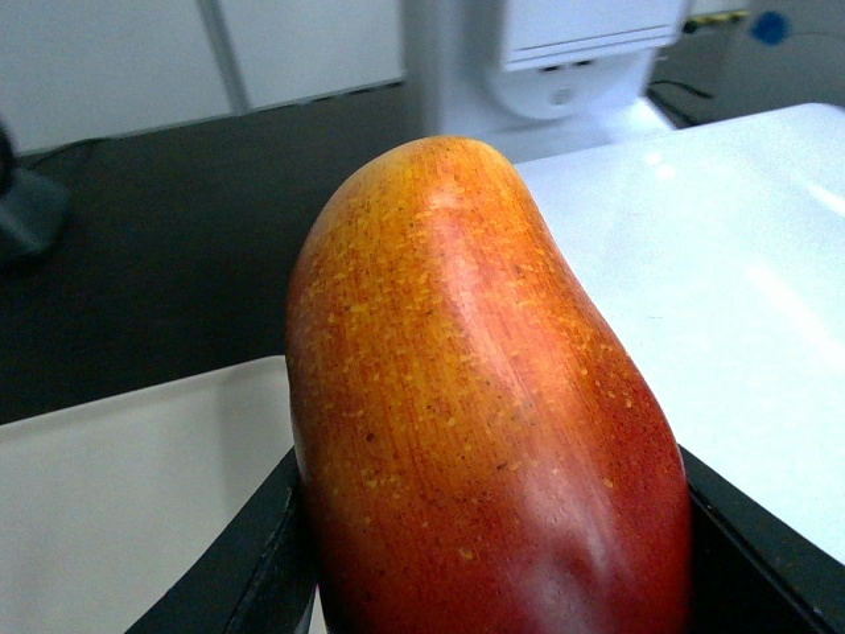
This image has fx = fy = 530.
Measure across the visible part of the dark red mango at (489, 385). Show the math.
Actual size ≈ 5.4 cm
Opposite edges: (289, 385), (647, 385)
Size in pixels = 647 - 289 = 358 px
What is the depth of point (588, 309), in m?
0.085
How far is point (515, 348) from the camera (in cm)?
7.2
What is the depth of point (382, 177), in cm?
8.6
